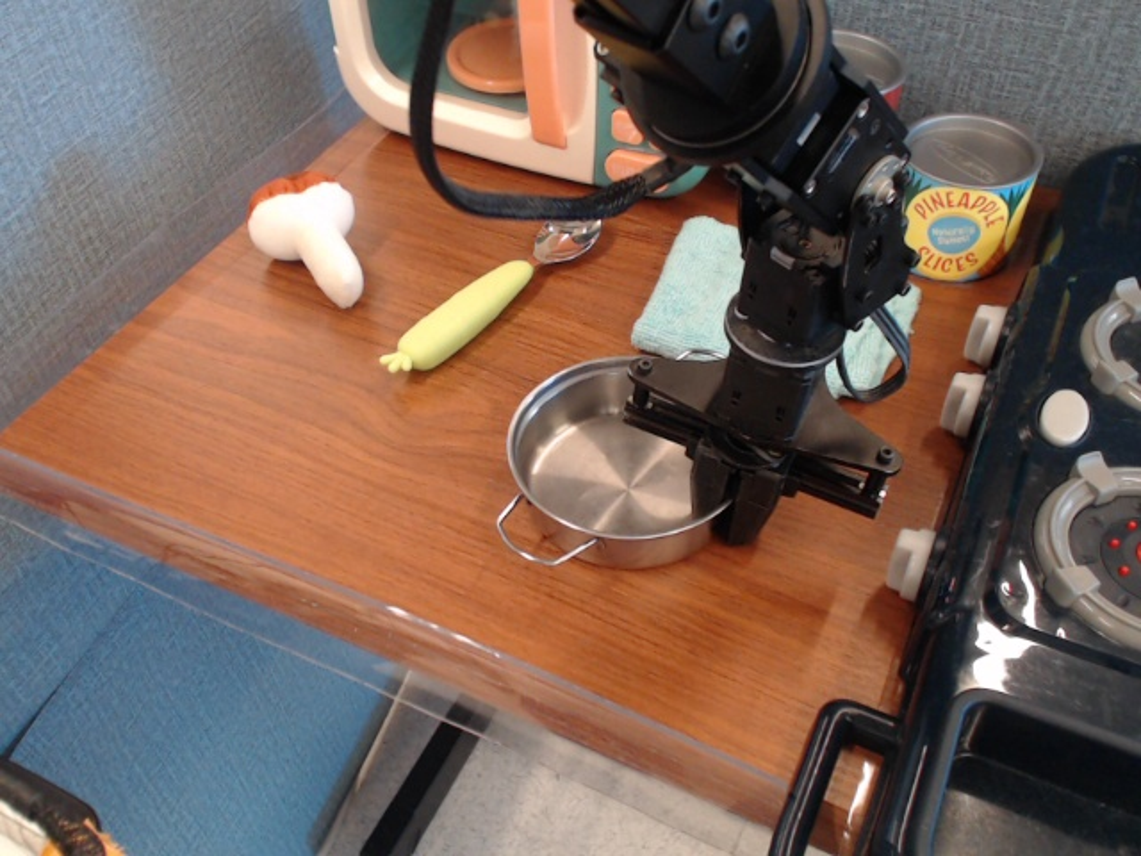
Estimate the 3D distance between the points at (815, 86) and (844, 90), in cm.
4.7
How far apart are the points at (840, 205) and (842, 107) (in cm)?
2.7
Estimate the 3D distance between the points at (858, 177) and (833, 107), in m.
0.022
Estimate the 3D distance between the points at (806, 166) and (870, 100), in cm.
2.2
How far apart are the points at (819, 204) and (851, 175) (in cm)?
1.2
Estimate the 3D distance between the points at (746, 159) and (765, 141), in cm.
0.7
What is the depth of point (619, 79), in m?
0.274
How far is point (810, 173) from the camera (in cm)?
27.9
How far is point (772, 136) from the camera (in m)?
0.240
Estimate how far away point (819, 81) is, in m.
0.237
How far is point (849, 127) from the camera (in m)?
0.275
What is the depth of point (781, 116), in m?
0.237
